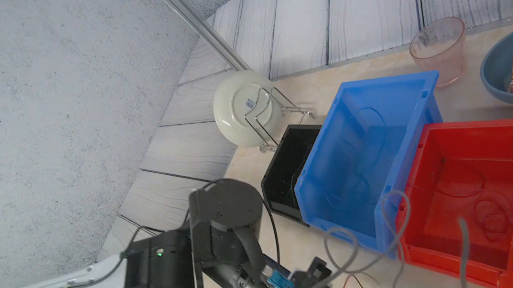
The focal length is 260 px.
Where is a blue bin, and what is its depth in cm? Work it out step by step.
Position in the image: (388, 83)
Edges: (322, 127), (412, 164)
Apparent size = sqrt((412 - 322)^2 + (164 - 127)^2) = 97 px
Physical size: about 15.3 cm
Depth = focal length * physical size / apparent size = 260 * 15.3 / 97 = 41.0 cm
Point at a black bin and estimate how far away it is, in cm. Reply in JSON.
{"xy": [286, 170], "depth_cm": 57.7}
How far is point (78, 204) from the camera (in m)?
0.64
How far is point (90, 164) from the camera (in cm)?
64.3
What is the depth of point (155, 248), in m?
0.27
